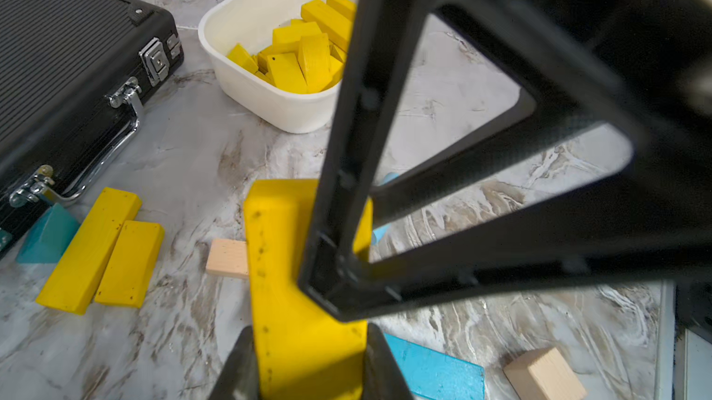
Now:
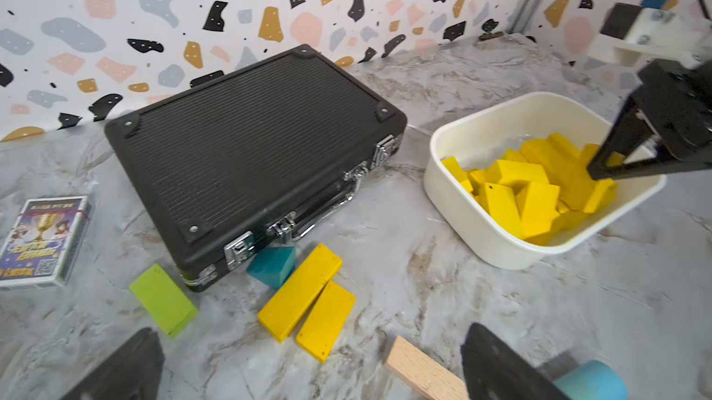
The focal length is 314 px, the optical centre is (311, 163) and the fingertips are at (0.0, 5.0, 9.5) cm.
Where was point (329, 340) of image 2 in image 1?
[137, 281]
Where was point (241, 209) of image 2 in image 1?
out of view
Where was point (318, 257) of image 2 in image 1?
[105, 203]
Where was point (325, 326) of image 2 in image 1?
[127, 270]
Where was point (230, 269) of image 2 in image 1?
out of view
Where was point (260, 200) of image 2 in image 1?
out of view
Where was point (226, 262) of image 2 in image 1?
out of view
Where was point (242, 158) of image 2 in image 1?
out of view
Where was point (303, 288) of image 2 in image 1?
[92, 244]
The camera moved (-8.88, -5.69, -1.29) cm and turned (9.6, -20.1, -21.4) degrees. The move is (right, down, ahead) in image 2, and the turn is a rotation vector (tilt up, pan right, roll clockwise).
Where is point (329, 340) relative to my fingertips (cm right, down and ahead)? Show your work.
In image 1: (137, 281)
Lens distortion: small
Corrected for the turn = (137, 281) rotated by (-9.6, 20.1, 21.4) degrees = (218, 274)
Disparity in x = 218 - 329 = -111 px
Pixels from centre = 218 - 311 = -93 px
Depth = (focal length * move right - pixels from centre * move ahead) / disparity = (314 * (-8.88) - (-93) * (-1.29)) / (-111) = (-2788.32 - 119.97) / (-111) = -2908.29 / (-111) = 26.2 cm
Right of the camera: about 1.5 cm
Down from the camera: about 13.8 cm
Offset = (right, down, depth) - fingertips = (1.5, 13.8, 26.2) - (0.0, 5.0, 9.5) = (1.5, 8.8, 16.7) cm
Would closing now pinch that exact spot? no
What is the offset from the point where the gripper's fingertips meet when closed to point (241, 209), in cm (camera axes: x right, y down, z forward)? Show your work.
In image 1: out of view, so can't triangulate
Depth: about 28.6 cm
Right of the camera: about -6.4 cm
Down from the camera: about 3.9 cm
Offset = (right, down, depth) - fingertips = (-6.4, 3.9, 28.6) - (0.0, 5.0, 9.5) = (-6.4, -1.1, 19.1) cm
Would closing now pinch that exact spot? no
